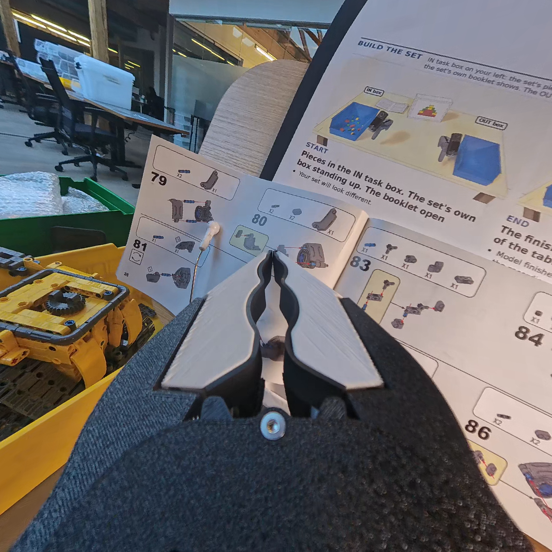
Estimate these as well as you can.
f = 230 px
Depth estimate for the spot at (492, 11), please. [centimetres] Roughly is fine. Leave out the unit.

15

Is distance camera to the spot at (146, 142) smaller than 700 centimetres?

yes

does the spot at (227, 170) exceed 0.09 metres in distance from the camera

yes

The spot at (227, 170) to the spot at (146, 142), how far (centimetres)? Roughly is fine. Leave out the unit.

571

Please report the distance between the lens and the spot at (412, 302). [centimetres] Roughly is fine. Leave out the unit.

14

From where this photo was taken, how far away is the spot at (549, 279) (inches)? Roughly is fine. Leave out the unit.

5

